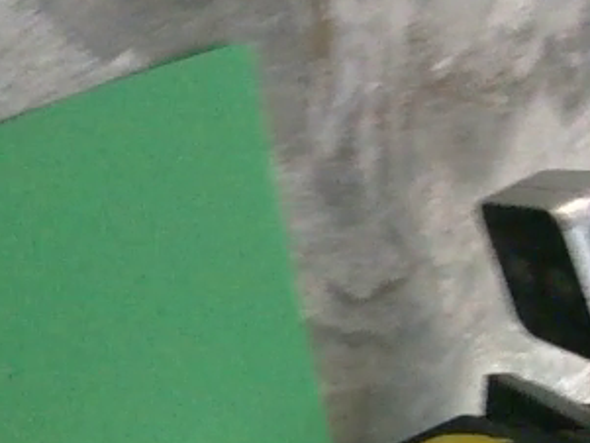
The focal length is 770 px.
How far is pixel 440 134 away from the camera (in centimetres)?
23.6

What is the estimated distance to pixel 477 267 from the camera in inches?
10.87

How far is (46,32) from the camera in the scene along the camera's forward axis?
0.391 feet

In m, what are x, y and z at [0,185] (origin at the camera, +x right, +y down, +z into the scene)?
(-0.046, -0.006, 0.117)

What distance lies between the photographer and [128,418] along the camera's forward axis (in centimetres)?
14.1

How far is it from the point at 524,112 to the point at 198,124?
0.565 ft

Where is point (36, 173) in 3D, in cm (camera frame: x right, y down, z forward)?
(-4.2, -0.8, 12.2)

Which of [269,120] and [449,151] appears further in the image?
[449,151]

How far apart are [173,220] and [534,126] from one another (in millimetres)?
195

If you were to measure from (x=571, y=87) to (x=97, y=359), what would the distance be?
0.254m

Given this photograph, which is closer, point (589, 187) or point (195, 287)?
point (195, 287)

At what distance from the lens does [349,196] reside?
20.0 centimetres

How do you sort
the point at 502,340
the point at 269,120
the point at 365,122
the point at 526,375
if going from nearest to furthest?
1. the point at 269,120
2. the point at 365,122
3. the point at 502,340
4. the point at 526,375

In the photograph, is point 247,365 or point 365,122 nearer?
point 247,365

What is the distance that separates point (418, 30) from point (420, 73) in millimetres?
12

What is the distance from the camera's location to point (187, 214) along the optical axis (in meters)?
0.147

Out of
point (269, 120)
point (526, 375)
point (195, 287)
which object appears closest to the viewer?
point (195, 287)

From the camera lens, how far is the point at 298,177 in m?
0.181

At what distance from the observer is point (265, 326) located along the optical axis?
16.5 cm

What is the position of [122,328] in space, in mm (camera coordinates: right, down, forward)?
(-31, 19, 138)

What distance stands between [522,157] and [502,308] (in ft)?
0.190

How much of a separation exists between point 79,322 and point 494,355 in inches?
8.25

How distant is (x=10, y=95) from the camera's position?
11.6 cm
